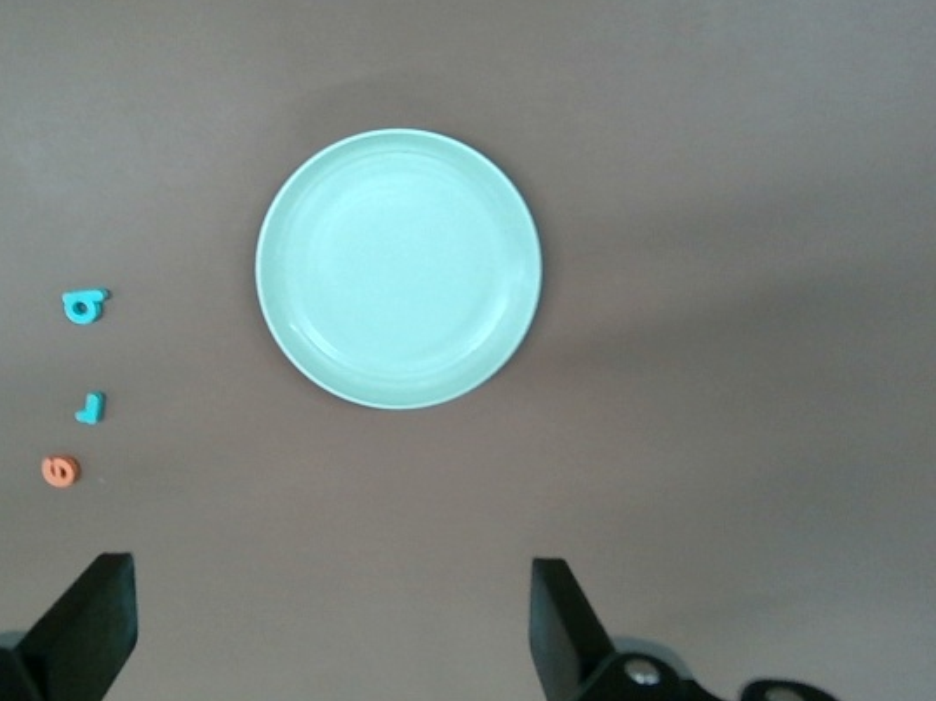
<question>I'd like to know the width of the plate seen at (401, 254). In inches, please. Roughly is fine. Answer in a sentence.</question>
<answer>The estimated width of the plate seen at (401, 254) is 8 in.</answer>
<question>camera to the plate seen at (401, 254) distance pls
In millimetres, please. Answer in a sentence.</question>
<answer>Along the camera's viewing axis, the plate seen at (401, 254) is 489 mm out.</answer>
